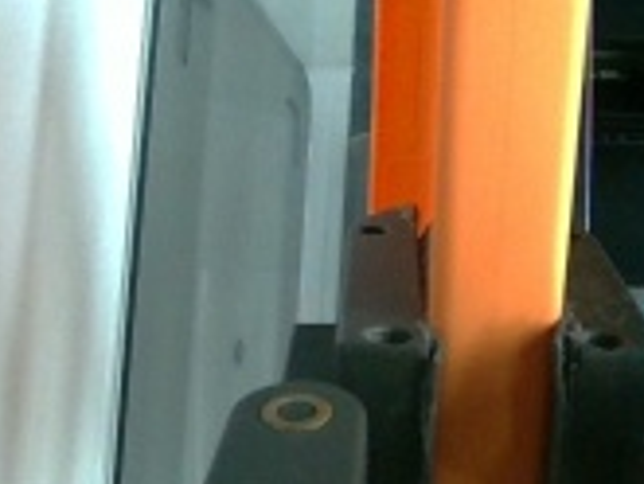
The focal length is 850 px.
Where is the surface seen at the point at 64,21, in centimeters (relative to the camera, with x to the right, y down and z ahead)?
(-4.7, -4.1, 15.8)

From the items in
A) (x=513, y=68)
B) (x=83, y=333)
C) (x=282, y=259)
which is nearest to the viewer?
(x=513, y=68)

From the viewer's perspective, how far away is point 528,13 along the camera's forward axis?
6.9 centimetres

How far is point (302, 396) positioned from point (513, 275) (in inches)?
0.84

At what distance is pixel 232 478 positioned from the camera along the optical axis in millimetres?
62

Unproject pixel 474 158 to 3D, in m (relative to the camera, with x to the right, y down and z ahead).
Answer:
(0.013, -0.007, 0.073)

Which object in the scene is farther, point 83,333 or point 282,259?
point 282,259

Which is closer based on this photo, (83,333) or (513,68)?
(513,68)

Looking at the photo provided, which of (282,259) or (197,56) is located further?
(282,259)

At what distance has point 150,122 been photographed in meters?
0.194

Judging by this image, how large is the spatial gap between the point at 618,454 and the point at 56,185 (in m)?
0.116

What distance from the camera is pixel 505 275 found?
7.5cm

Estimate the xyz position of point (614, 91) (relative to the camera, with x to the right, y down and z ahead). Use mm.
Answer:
(593, -304, 1669)

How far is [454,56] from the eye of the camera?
7.1 centimetres

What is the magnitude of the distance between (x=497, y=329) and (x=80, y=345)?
11.2 centimetres

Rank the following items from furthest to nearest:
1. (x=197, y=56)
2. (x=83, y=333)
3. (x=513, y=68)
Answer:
(x=197, y=56)
(x=83, y=333)
(x=513, y=68)

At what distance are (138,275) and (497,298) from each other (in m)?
0.128

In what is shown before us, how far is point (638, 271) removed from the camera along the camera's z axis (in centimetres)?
145.6

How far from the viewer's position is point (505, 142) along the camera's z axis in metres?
0.072

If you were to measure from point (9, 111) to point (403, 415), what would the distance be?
0.095 m

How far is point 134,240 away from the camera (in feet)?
0.625

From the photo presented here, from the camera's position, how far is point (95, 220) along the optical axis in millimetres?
173
